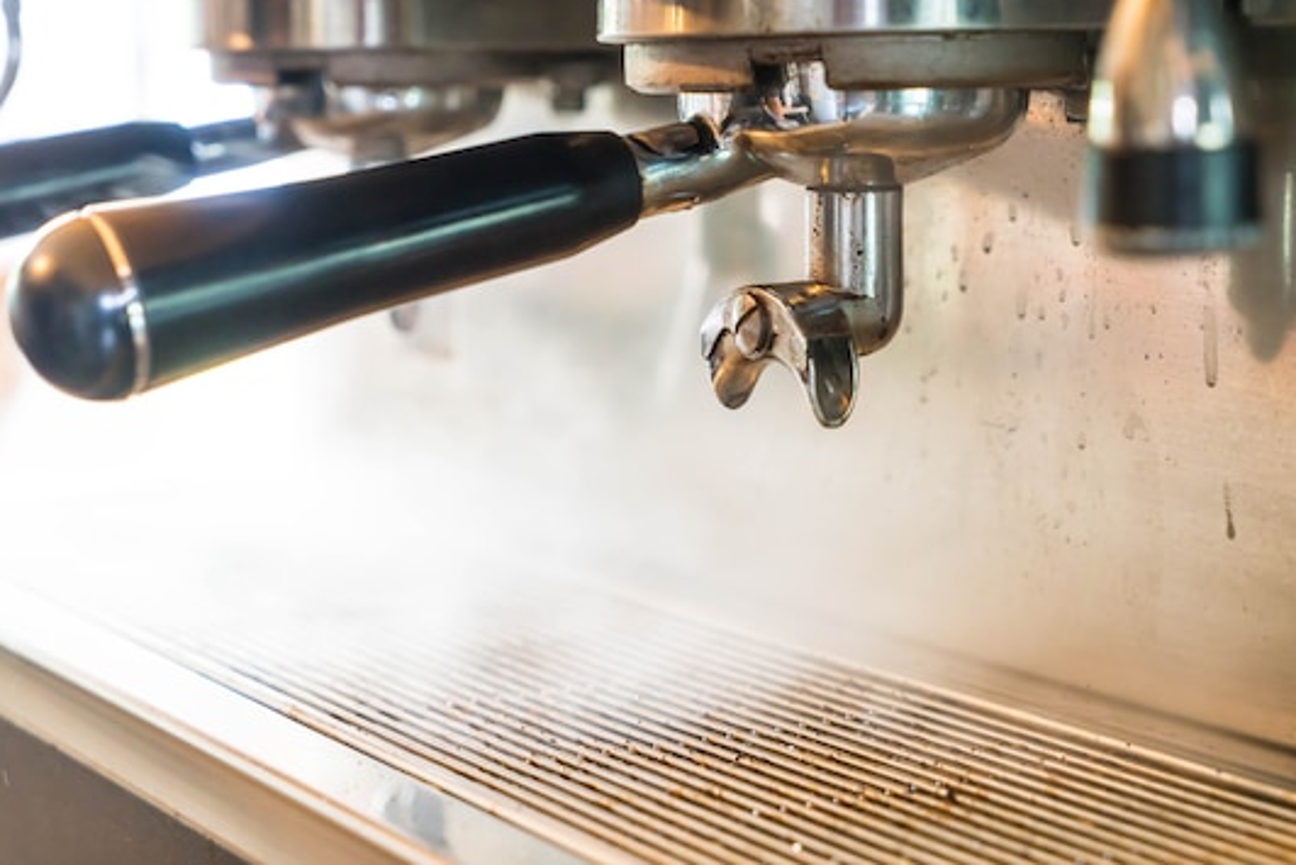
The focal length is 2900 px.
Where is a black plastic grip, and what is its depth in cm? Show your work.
Position in the image: (303, 257)
Edge pixels: (15, 325), (639, 179)
Size in pixels = √((639 - 15)² + (325 - 179)²) = 641 px
True size ≈ 11.0 cm
Distance from the camera = focal length · true size / size in pixels = 2900 · 11.0 / 641 = 49.8 cm
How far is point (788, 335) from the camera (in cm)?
56.7
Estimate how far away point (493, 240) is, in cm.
52.4
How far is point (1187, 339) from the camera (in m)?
0.625
